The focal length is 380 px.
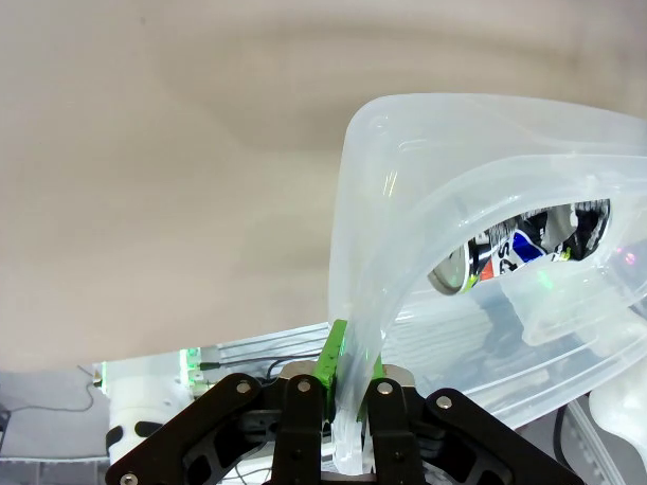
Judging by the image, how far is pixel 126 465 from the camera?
0.236 feet

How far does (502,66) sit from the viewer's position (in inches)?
10.97

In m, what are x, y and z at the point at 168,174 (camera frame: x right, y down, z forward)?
(-0.117, -0.052, 0.272)

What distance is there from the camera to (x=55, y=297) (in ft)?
0.969

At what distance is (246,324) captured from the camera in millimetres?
397

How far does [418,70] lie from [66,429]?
2440 millimetres

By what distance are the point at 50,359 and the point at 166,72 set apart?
0.330 metres

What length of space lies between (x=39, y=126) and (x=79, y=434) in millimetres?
2332

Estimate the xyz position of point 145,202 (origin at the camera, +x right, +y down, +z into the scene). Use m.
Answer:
(-0.140, -0.032, 0.280)

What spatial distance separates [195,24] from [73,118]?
105 mm

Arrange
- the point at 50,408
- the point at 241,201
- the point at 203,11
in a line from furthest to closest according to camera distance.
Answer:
the point at 50,408 > the point at 241,201 > the point at 203,11

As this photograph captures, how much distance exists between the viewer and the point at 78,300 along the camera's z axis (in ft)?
1.011

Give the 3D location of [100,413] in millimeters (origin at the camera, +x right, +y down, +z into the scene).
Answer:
(-1213, 919, 1693)

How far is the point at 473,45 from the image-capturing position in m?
0.261

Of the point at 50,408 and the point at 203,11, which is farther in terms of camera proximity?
the point at 50,408

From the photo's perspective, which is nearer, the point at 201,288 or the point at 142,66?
the point at 142,66

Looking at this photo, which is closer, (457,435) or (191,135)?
(457,435)

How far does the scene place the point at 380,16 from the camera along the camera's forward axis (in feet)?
0.778

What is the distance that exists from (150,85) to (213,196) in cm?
10.2

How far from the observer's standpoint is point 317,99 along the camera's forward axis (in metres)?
0.269

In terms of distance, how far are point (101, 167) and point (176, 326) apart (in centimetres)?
18.8

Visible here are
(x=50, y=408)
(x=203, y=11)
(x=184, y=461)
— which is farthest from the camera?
(x=50, y=408)

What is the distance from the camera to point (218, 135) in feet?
0.878
